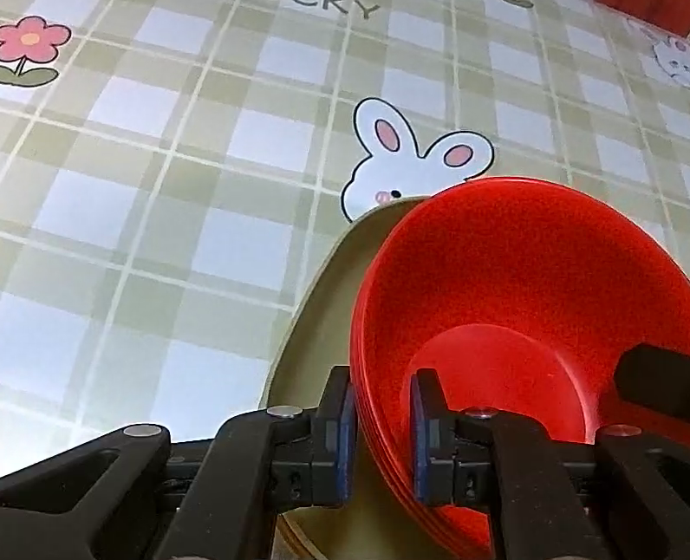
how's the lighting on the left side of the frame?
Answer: Bright, nearly washed out at lower left
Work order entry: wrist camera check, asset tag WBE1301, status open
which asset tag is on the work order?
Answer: The asset tag is WBE1301.
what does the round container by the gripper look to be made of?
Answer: It looks like plastic.
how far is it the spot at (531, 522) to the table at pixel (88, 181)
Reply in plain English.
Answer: Looks like 21.4 centimeters.
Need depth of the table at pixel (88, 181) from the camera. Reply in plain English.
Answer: It's roughly 23.6 centimeters from the lens.
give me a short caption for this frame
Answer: Gripper at the rim of a red bowl
